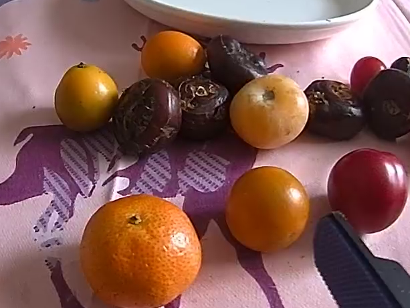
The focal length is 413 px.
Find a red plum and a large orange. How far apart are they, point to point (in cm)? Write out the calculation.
Red plum: pixel (367, 192), depth ≈ 15.8 cm
Large orange: pixel (140, 253), depth ≈ 13.9 cm
Offset in the image plane ≈ 10.0 cm
Depth offset = 15.8 − 13.9 = 1.9 cm
Distance = √(offset in the image plane² + depth offset²) = √(10.0² + 1.9²) = 10.2 cm
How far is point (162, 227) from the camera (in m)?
0.14
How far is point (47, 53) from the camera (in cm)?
30.7
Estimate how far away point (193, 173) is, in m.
0.21
